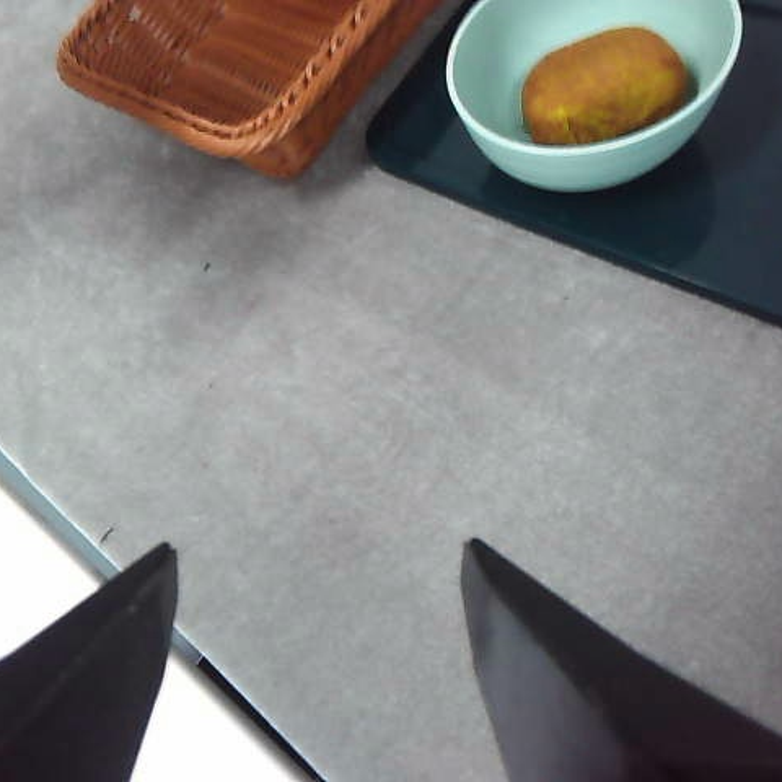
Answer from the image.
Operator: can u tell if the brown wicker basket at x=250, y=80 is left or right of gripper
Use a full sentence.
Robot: In the photo, the brown wicker basket at x=250, y=80 is found to the left of the gripper.
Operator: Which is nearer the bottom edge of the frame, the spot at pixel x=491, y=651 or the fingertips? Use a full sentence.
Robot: The spot at pixel x=491, y=651 is closer to the bottom edge than the fingertips.
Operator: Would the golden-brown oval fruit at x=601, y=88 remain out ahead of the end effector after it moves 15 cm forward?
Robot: Yes
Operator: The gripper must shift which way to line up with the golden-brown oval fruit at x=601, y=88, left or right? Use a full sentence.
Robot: The side of the gripper that the golden-brown oval fruit at x=601, y=88 is on is the right.
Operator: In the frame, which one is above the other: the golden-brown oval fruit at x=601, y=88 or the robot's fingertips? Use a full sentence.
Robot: The golden-brown oval fruit at x=601, y=88 appears above the robot's fingertips in the frame.
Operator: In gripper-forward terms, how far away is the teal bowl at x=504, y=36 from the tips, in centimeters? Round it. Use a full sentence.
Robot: Ignoring sideways offset, the teal bowl at x=504, y=36 is ahead of the fingertips along the gripper's pointing direction by 29 cm.
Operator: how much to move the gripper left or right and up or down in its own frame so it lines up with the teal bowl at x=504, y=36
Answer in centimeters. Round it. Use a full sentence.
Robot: The alignment correction needed for the teal bowl at x=504, y=36 in the end effector's frame is 9 cm to the right and 10 cm up.
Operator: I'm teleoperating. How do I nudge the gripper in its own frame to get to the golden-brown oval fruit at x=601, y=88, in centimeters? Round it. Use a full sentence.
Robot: The TCP reaches the golden-brown oval fruit at x=601, y=88 after a tool-frame translation of 12 cm to the right, 8 cm up and 24 cm forward.
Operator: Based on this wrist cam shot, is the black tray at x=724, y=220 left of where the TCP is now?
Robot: No
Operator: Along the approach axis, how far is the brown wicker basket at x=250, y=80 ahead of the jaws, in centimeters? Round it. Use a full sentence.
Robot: Projected onto the approach axis, the distance from the fingertips to the brown wicker basket at x=250, y=80 comes to 40 cm.
